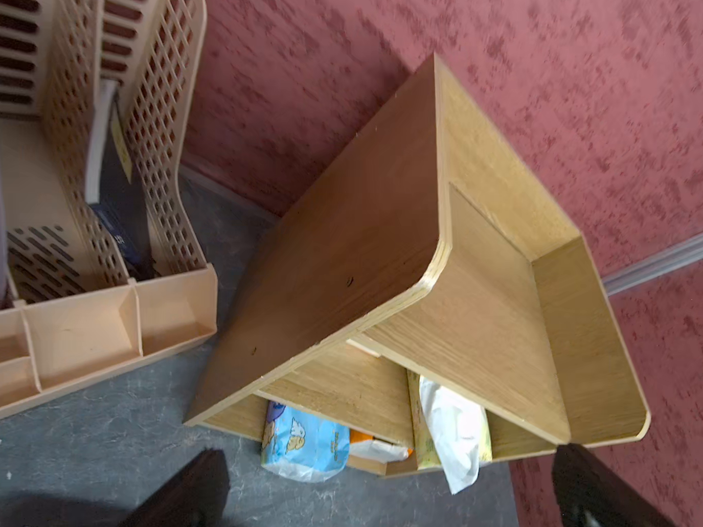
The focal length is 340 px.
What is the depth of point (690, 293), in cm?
74.3
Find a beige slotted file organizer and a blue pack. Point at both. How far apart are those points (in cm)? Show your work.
Beige slotted file organizer: at (49, 29), depth ≈ 34.5 cm
Blue pack: at (304, 442), depth ≈ 43.9 cm
Gap in the image plane ≈ 49.2 cm
Depth gap = 43.9 - 34.5 = 9.4 cm
Distance = √(gap in the image plane² + depth gap²) = √(49.2² + 9.4²) = 50.1 cm
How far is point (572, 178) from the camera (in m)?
0.61
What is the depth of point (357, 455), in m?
0.52
